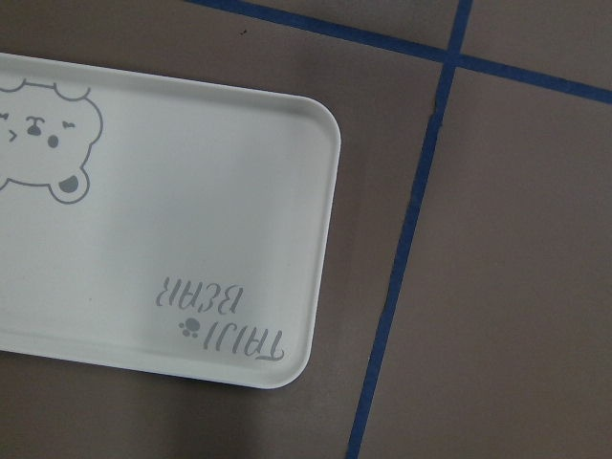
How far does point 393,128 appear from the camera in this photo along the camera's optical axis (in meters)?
0.341

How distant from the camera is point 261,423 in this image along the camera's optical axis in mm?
352

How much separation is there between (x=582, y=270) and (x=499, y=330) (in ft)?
0.265

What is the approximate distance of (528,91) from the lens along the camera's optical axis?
341 mm

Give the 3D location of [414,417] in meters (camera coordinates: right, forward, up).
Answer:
(0.086, 0.353, -0.151)

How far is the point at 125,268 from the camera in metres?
0.344

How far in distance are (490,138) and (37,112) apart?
34.8cm

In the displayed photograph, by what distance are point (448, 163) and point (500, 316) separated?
0.127 m

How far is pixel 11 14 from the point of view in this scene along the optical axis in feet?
1.097

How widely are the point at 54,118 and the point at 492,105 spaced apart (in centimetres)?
33.7

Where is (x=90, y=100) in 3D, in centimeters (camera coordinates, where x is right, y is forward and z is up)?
(-16.6, 33.8, 9.7)

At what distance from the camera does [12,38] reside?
1.100 feet

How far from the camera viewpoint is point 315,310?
34.4 cm

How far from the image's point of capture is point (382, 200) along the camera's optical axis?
34.4 centimetres

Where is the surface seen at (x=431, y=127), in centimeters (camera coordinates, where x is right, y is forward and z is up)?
(9.6, 34.2, 7.8)

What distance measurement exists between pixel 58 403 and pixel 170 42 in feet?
0.970

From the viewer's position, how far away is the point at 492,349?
35.1 centimetres

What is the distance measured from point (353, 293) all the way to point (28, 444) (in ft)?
0.939
